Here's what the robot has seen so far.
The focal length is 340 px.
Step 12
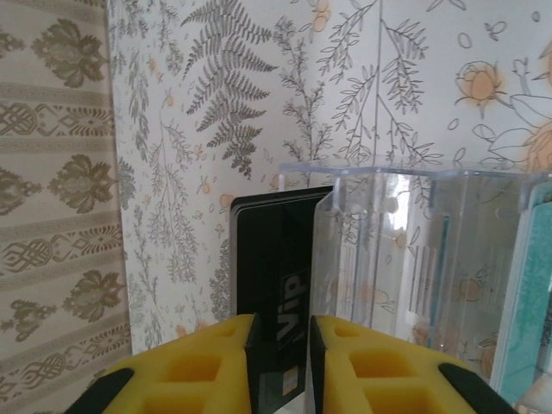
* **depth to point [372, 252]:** 8.2 inches.
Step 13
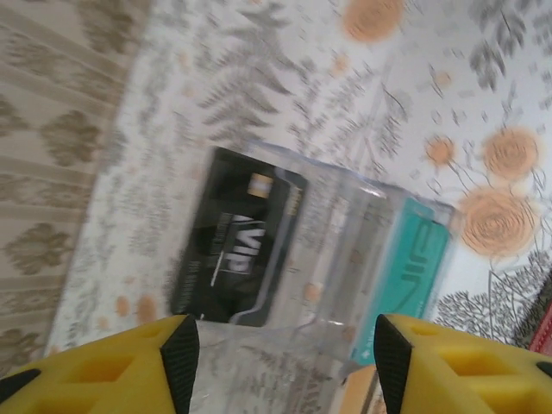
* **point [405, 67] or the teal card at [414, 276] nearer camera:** The teal card at [414, 276].
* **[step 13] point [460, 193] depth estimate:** 8.2 inches.
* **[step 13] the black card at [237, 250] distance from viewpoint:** 6.8 inches.
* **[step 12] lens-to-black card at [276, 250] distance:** 4.6 inches.
